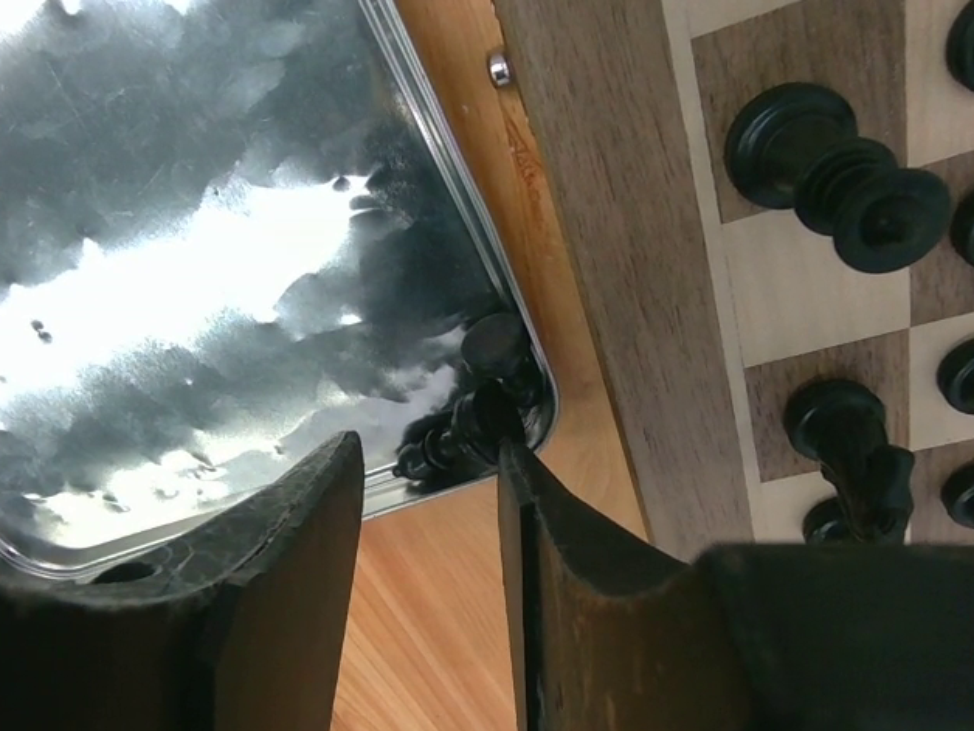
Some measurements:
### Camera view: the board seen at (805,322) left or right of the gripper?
Easy: right.

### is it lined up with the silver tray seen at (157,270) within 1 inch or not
No

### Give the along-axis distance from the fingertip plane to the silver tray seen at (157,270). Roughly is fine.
Approx. 3 centimetres.

